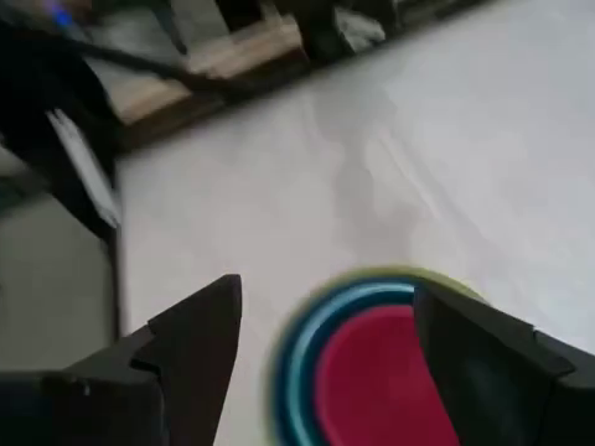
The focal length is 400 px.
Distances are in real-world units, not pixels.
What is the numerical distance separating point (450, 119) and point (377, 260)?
8.37 inches

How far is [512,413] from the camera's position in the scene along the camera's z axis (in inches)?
2.62

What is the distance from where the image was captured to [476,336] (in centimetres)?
7.6

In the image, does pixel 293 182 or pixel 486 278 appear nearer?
pixel 486 278

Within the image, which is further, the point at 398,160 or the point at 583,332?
the point at 398,160

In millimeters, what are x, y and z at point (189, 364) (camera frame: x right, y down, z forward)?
(-18, 24, 66)

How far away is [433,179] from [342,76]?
0.764ft

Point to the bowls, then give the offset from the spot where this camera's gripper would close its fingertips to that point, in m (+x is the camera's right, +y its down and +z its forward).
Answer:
[376, 359], offset (0.052, 0.086, 0.199)

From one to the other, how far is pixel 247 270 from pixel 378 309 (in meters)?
0.199

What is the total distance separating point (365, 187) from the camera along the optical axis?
0.485 metres

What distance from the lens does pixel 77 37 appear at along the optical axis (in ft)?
1.573

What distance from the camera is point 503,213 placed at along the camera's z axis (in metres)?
0.421

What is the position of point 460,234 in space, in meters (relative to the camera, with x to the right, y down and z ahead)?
(0.170, 0.012, 0.421)

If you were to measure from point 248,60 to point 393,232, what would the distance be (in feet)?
1.207

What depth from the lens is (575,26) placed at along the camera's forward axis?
20.87 inches

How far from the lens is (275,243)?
1.565ft

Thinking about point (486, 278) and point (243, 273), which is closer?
point (486, 278)

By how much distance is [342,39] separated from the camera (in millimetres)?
594
